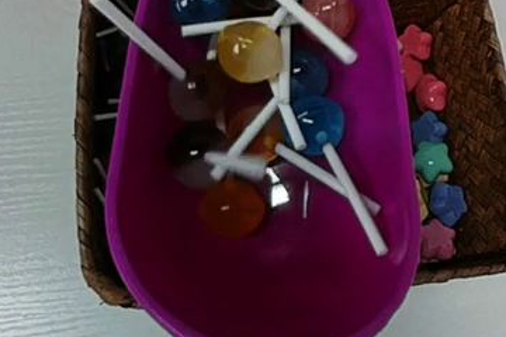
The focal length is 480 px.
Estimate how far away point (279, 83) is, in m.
0.10
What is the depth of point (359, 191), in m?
0.10
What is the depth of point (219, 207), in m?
0.10
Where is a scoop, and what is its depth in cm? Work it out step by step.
Location: (273, 313)
Edge pixels: (116, 262), (420, 230)
Size in the image = √((420 − 116)² + (262 − 230)²) = 306 px
Physical size ≈ 5.0 cm
Distance = focal length × physical size / size in the image = 480 × 5.0 / 306 = 7.8 cm
